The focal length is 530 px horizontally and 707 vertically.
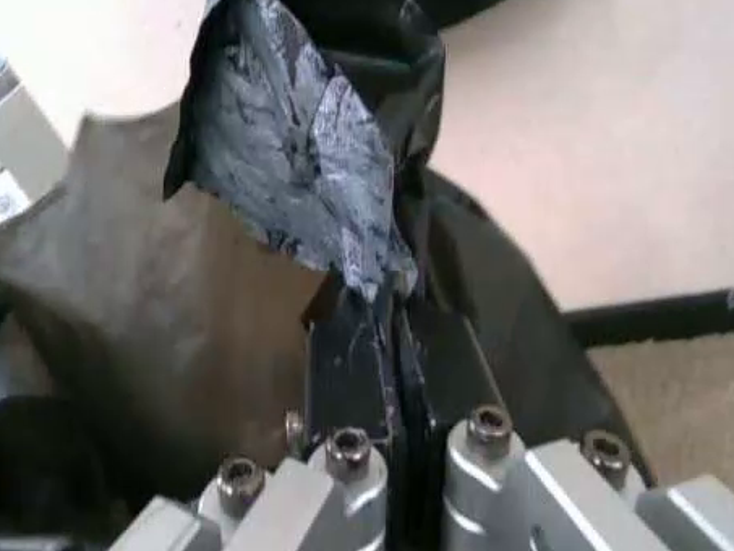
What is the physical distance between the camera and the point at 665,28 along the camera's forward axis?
488mm

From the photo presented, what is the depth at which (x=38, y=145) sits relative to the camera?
0.992 m

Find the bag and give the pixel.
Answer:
(305, 120)

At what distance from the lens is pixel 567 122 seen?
557 millimetres

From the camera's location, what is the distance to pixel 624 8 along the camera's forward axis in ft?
1.591

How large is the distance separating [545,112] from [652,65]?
0.310 ft

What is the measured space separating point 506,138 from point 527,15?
104 millimetres

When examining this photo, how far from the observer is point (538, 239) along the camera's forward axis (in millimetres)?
648

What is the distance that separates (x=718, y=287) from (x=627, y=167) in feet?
0.554

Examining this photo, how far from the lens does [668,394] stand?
0.644 m

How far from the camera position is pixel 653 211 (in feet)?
1.948

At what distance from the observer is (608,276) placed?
657 millimetres

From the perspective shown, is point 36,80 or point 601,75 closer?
point 601,75

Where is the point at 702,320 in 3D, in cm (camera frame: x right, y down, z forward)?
(38.8, 4.0, 64.7)

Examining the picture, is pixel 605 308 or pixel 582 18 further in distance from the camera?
pixel 605 308

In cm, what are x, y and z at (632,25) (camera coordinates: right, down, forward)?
(23.2, -16.5, 49.1)

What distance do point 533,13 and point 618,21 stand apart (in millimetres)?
71

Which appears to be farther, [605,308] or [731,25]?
[605,308]
